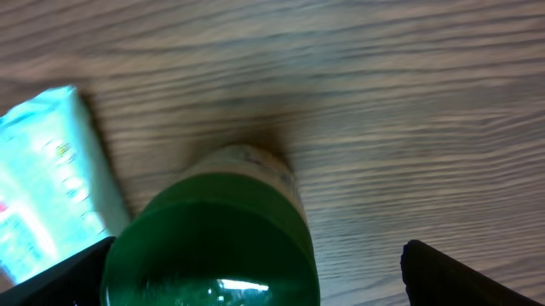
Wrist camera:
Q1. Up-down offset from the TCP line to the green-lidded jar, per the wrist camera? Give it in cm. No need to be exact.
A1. up: 2

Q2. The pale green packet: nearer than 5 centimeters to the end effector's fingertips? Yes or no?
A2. no

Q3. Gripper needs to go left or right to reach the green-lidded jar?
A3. left

